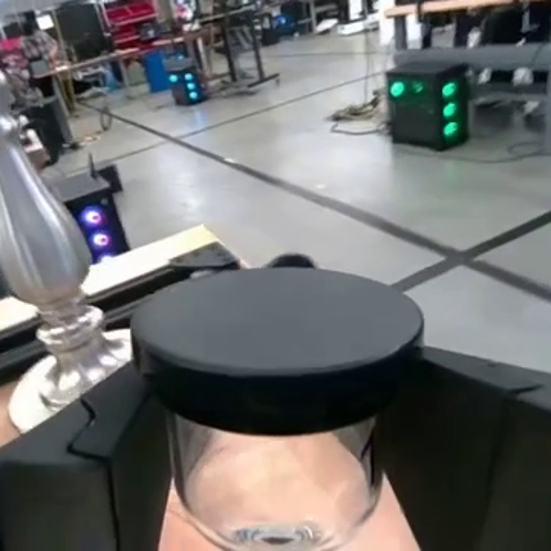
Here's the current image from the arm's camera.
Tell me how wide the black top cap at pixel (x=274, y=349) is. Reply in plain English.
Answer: The true width of the black top cap at pixel (x=274, y=349) is 4.5 cm.
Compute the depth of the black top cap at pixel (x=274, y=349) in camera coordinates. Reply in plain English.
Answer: Relative to the camera, the black top cap at pixel (x=274, y=349) sits at a depth of 7.5 cm.
